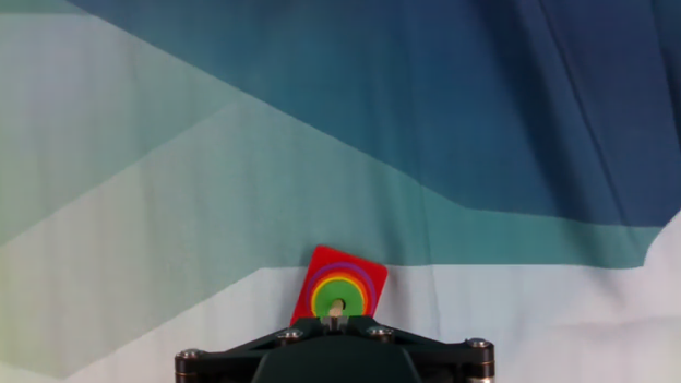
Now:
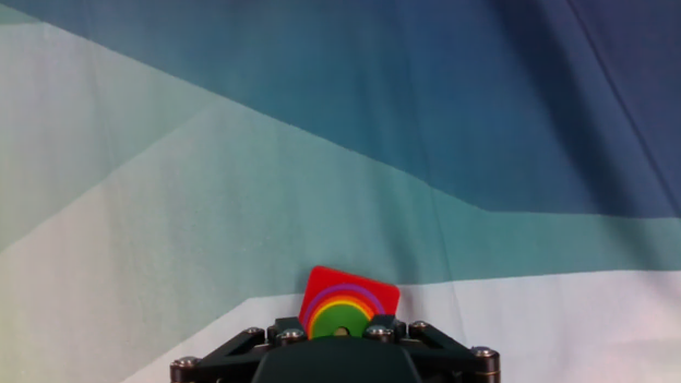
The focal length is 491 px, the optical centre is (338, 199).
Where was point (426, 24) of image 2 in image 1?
[427, 42]
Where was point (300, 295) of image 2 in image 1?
[304, 268]
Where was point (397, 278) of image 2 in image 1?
[386, 259]
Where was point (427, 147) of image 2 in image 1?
[419, 150]
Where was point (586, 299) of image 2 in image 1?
[541, 287]
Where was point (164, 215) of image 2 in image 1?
[190, 193]
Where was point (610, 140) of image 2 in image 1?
[575, 155]
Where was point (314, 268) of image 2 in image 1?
[317, 247]
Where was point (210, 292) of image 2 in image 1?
[227, 261]
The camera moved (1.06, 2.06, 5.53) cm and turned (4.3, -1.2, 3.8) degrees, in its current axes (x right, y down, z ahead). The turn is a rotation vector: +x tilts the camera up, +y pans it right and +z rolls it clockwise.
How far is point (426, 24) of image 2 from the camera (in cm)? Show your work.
Same point in image 1: (427, 42)
Lens distortion: small
With the camera's turn undone = (427, 42) rotated by (-4.3, 1.2, -3.8) degrees = (426, 75)
Parallax in y = 75 - 24 = 51 px
Pixels from centre = 75 - 199 = -124 px
Depth = (focal length * move down - pixels from centre * move ahead) / parallax = (491 * 2.06 - (-124) * 5.53) / 51 = (1011.46 - (-685.72)) / 51 = 1697.18 / 51 = 33.3 cm
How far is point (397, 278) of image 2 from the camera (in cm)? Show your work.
Same point in image 1: (386, 259)
Lens distortion: small
With the camera's turn undone = (386, 259) rotated by (-4.3, 1.2, -3.8) degrees = (402, 293)
Parallax in y = 293 - 278 = 15 px
Pixels from centre = 293 - 199 = 94 px
Depth = (focal length * move down - pixels from centre * move ahead) / parallax = (491 * 2.06 - 94 * 5.53) / 15 = (1011.46 - 519.82) / 15 = 491.64 / 15 = 32.8 cm
